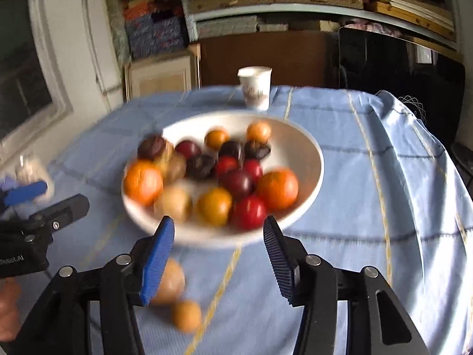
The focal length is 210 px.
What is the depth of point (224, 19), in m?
1.069
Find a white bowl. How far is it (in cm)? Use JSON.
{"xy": [312, 154], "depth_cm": 24.2}
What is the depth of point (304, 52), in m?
0.981
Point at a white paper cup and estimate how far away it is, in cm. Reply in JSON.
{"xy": [254, 87], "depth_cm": 40.7}
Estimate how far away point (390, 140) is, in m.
0.259
